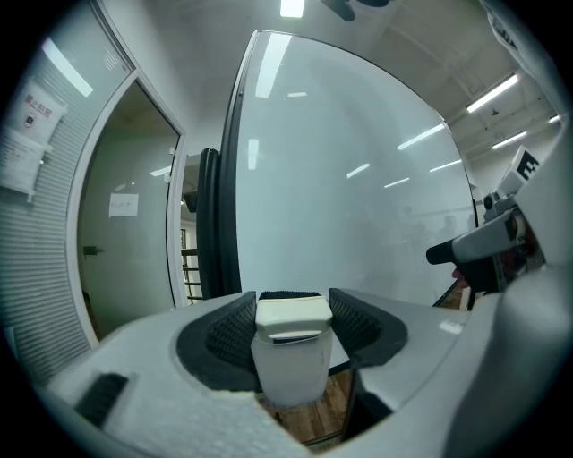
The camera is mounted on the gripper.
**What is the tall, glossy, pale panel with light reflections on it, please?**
It looks like a whiteboard or glossy panel

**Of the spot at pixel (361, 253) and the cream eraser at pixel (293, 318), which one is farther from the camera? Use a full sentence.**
Depth comparison of the cream eraser at pixel (293, 318) and the spot at pixel (361, 253): the farther is the spot at pixel (361, 253).

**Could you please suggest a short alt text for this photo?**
Fisheye view of a gripper holding a pale block indoors

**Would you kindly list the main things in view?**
Gripper, pale block, large glossy panel, door, paper signs, ceiling lights, wooden floor

